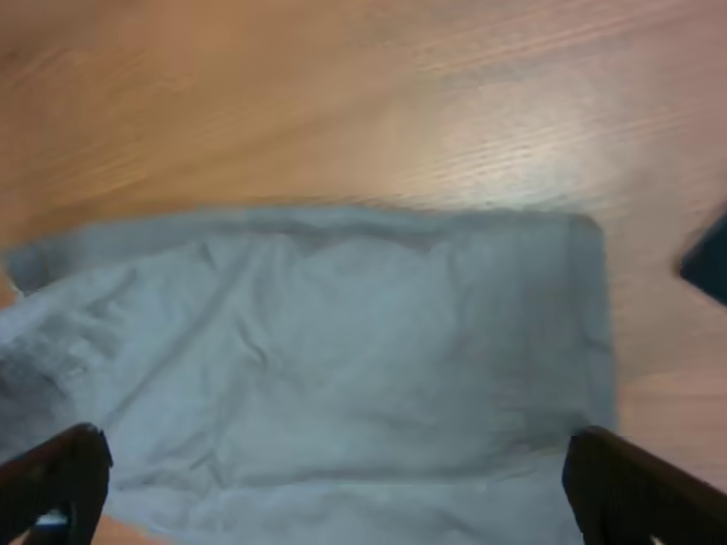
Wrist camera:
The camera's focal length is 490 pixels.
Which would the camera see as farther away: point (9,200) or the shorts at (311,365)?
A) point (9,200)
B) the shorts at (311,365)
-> A
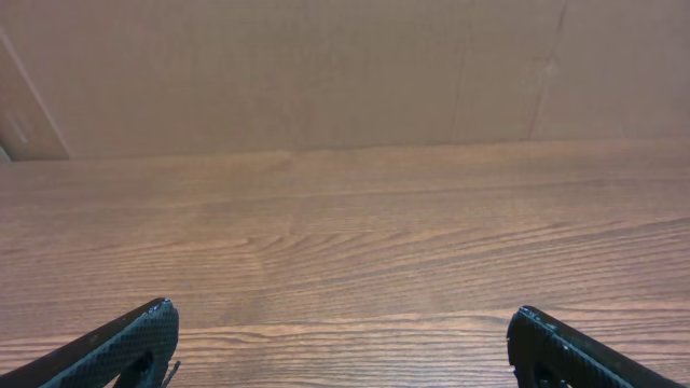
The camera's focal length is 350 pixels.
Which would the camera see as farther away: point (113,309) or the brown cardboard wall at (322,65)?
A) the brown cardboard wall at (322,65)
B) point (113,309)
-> A
